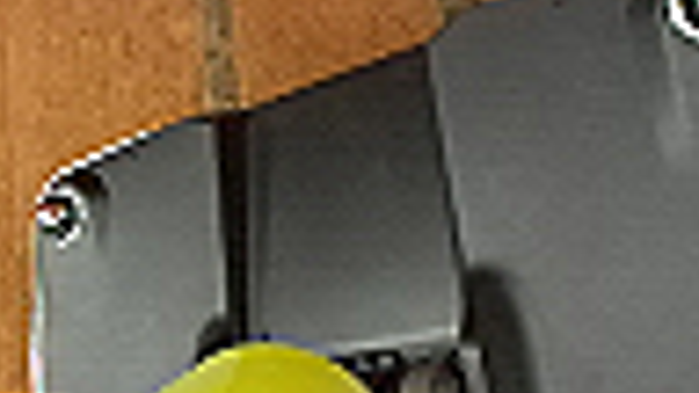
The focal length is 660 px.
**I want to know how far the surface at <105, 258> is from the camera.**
Looks like 57.6 centimetres.

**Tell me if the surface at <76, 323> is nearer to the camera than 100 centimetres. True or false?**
true

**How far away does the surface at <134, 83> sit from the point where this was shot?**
The depth is 94.6 centimetres.

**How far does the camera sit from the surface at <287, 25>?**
84.9 centimetres or so.

